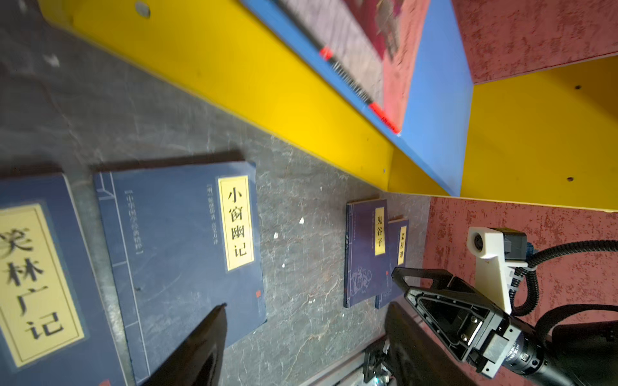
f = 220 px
left or right: gripper position relative to the navy book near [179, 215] in the image?
A: right
B: left
A
Assuming the yellow label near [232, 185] does not move, does the gripper need to slide leftward to line up with it?
A: No
B: Yes
B
